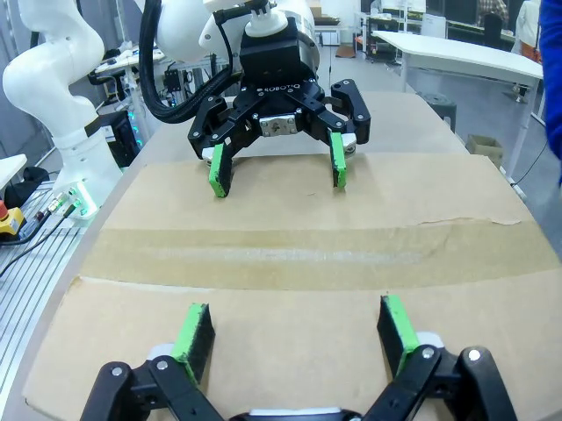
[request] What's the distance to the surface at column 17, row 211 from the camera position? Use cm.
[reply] 59 centimetres or so.
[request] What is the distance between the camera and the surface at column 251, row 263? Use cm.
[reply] About 18 centimetres.
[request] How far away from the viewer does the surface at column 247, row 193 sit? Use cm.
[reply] That's 24 centimetres.
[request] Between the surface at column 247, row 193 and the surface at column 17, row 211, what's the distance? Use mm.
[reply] About 720 millimetres, straight-line.
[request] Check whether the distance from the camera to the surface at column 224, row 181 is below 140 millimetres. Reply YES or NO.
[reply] NO
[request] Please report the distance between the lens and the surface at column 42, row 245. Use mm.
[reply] Close to 561 millimetres.
